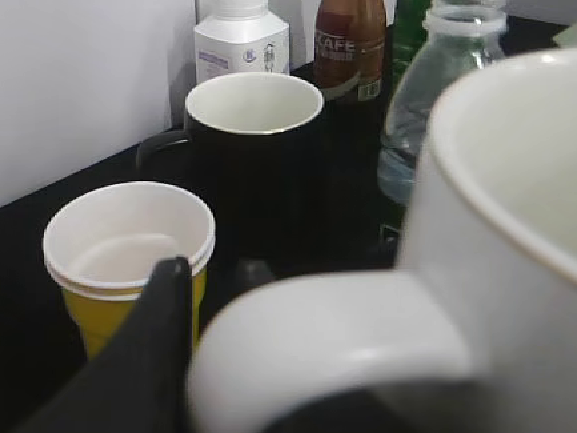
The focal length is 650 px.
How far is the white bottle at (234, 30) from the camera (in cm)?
42.6
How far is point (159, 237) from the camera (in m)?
0.283
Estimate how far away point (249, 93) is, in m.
0.375
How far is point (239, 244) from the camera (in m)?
0.344
